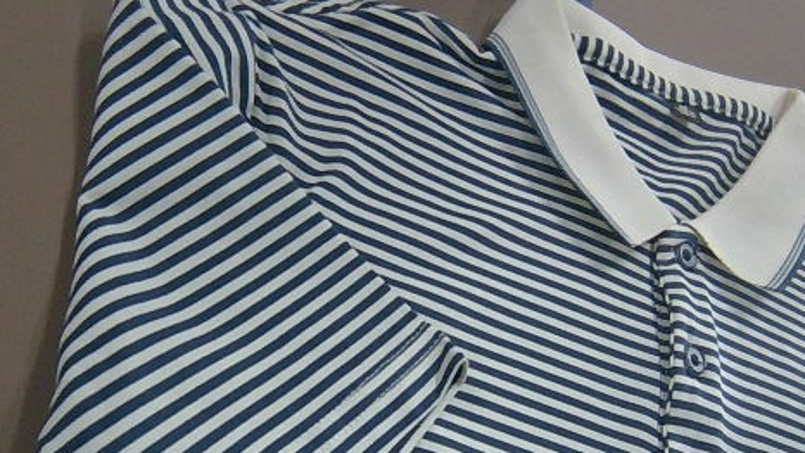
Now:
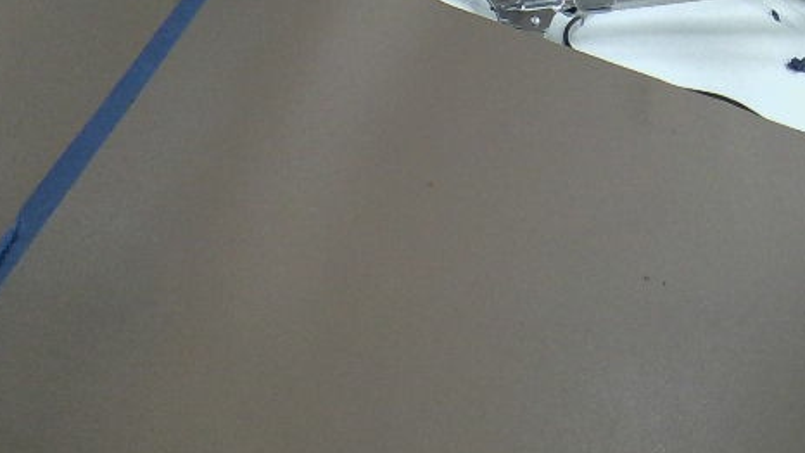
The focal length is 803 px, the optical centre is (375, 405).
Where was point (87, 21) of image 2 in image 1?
out of view
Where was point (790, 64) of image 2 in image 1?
out of view
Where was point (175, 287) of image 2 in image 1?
out of view
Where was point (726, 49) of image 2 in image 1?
out of view
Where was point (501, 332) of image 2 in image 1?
out of view
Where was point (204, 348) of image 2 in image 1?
out of view
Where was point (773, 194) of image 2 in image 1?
out of view
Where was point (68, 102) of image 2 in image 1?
out of view
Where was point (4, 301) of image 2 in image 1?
out of view
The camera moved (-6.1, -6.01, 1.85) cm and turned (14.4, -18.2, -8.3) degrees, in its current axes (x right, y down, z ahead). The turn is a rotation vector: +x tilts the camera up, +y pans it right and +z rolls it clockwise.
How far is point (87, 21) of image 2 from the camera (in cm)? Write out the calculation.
Match in image 1: out of view, so can't triangulate
Depth ≈ 32.4 cm
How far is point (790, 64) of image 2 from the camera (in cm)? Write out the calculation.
Match in image 1: out of view, so can't triangulate
Depth ≈ 59.9 cm
